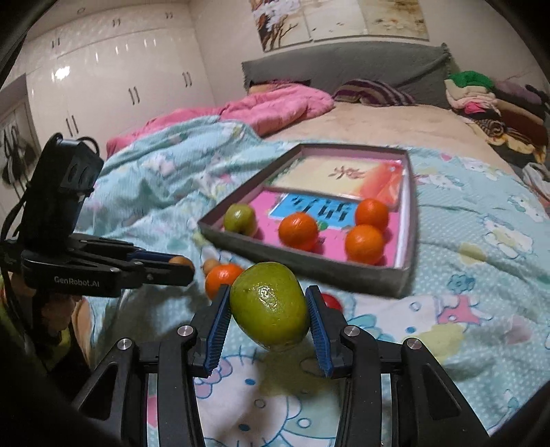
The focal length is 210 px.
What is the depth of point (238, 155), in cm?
54.2
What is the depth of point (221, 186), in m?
0.36
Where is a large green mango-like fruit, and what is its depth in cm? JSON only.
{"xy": [268, 309], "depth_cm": 9.1}
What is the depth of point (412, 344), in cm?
6.2
